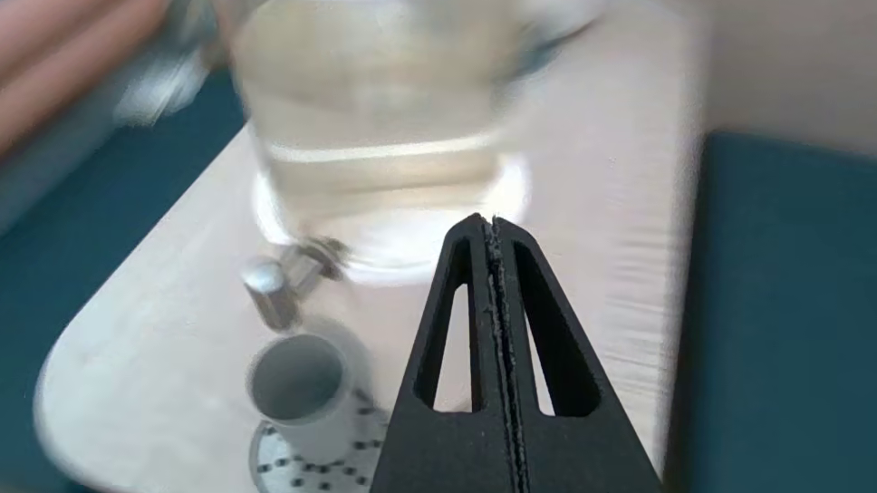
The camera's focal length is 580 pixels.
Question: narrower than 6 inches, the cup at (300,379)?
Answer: yes

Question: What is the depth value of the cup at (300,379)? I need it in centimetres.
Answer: About 46.0 centimetres from the camera.

